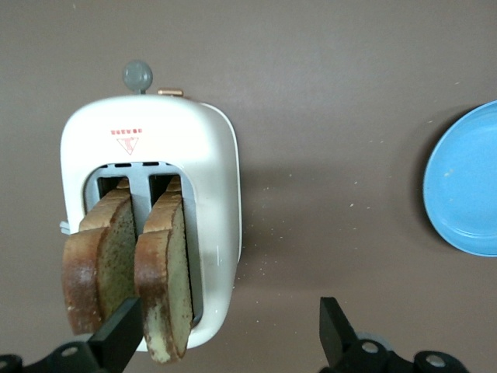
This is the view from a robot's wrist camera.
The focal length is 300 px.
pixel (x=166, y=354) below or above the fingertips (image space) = below
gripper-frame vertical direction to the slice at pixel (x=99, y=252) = up
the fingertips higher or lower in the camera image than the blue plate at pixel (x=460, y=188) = lower
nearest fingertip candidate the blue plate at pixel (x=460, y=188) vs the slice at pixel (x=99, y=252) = slice
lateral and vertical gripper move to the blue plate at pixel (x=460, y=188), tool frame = right by 0.278 m / up by 0.045 m
